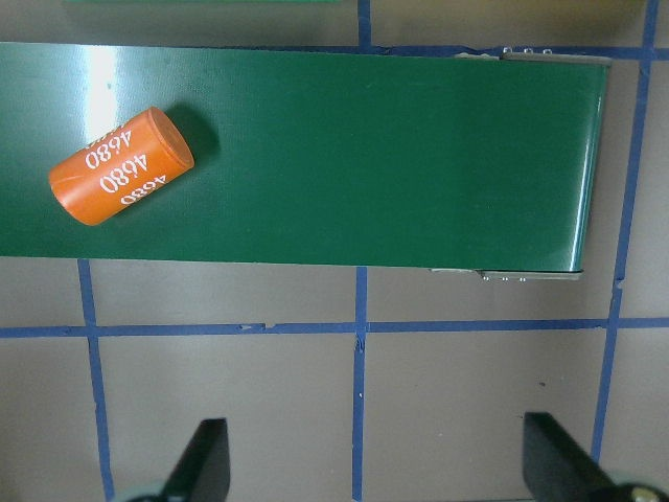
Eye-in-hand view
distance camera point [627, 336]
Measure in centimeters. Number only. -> 46.2
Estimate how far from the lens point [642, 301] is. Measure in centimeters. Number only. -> 45.4
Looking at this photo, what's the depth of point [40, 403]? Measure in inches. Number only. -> 18.0
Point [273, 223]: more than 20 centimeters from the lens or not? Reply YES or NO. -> YES
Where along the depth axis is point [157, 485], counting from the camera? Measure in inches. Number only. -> 18.9
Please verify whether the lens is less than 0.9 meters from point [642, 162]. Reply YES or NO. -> YES
